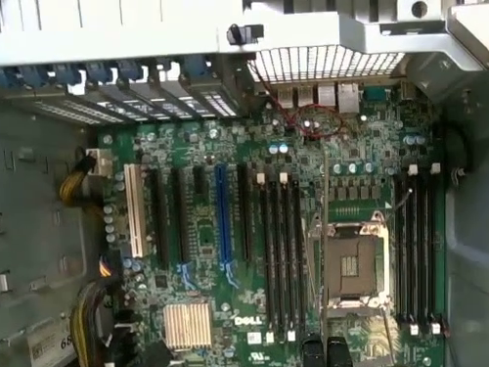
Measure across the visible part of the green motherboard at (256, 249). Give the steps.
Real size ≈ 30.5 cm
Opposite edges: (122, 264), (443, 229)
Apparent size = √((443 − 122)² + (264 − 229)²) = 323 px
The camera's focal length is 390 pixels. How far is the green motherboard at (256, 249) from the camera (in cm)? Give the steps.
Depth = focal length × real size ÷ apparent size = 390 × 30.5 ÷ 323 = 36.8 cm
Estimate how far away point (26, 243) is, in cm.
27.4
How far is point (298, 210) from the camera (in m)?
0.36
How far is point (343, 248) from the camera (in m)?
0.36
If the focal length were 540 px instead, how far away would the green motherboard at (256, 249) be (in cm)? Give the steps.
Depth = focal length × real size ÷ apparent size = 540 × 30.5 ÷ 323 = 51.0 cm
